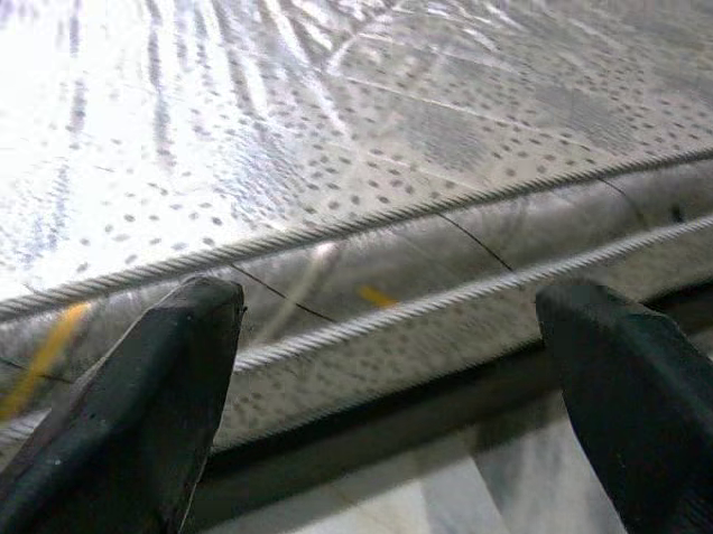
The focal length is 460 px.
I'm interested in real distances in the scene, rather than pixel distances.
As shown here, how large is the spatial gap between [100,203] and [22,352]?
0.341 feet

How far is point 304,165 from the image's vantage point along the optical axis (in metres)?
0.34

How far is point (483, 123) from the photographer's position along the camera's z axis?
1.275 feet

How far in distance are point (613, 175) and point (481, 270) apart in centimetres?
13.6

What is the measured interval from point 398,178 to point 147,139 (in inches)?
7.63

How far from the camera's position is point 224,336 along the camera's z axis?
0.297 ft

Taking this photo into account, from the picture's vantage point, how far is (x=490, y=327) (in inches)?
15.69

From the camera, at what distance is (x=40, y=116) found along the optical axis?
0.36 m

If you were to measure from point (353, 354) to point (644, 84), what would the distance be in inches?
15.91

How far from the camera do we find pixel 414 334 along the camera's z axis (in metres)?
0.35

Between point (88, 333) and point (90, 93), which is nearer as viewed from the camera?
point (88, 333)

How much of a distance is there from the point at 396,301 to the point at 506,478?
42.9 cm

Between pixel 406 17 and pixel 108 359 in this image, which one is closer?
pixel 108 359

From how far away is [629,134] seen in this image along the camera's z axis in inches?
15.60

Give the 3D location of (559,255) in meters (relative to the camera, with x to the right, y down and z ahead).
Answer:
(0.161, -0.009, 0.360)

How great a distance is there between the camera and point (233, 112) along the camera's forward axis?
37.7cm

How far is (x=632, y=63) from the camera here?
0.49 metres

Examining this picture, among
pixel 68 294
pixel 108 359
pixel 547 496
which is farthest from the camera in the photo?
pixel 547 496

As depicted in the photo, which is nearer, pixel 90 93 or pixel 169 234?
pixel 169 234

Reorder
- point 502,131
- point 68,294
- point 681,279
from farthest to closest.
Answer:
1. point 681,279
2. point 502,131
3. point 68,294

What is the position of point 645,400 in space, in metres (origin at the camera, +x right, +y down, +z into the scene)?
(0.043, 0.020, 0.067)

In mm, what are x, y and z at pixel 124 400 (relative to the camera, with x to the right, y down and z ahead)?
(-29, 17, 57)

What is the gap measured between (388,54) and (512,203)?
232mm
